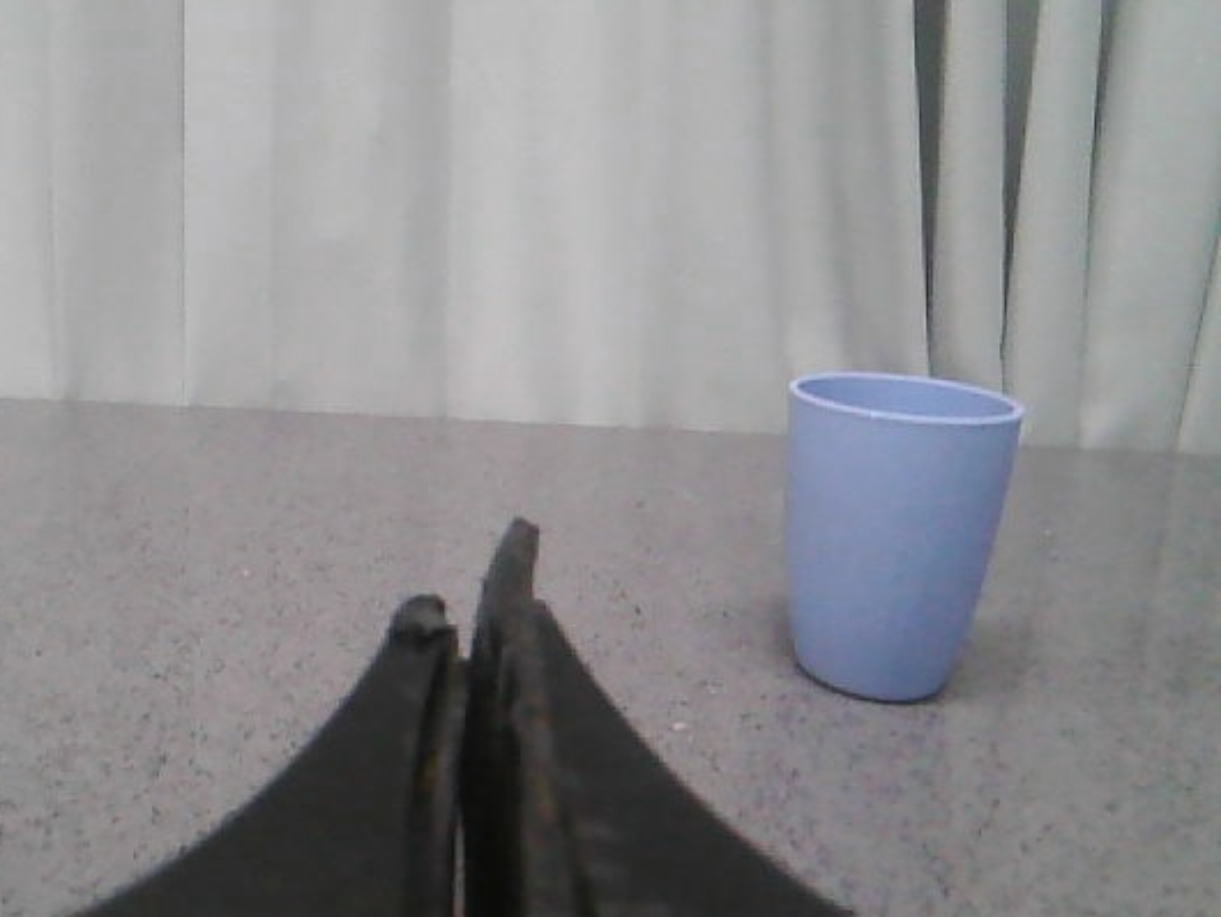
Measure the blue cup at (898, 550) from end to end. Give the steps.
Real span ≈ 12.4 cm
Edges: (891, 700), (908, 375)
Span in pixels = sqrt((908 - 891)^2 + (700 - 375)^2) = 325 px
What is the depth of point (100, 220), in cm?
77.1
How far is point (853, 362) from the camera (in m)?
0.789
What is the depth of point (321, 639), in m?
0.436
